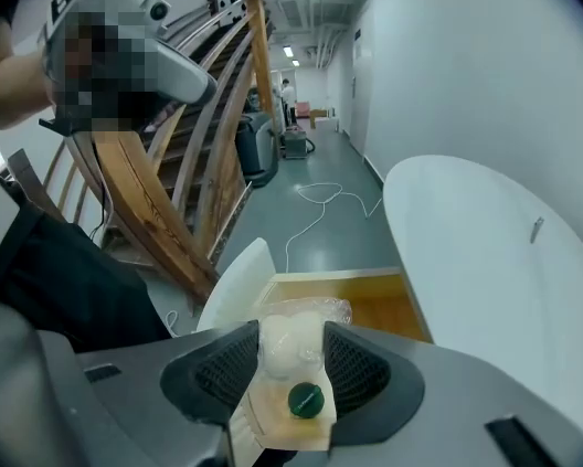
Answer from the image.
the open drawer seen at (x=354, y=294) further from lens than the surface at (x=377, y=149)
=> No
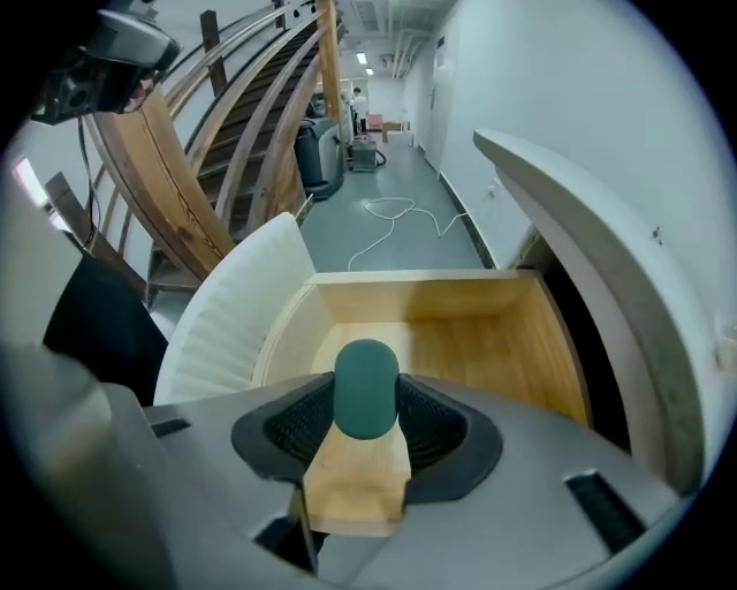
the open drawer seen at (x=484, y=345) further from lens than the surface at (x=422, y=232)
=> No
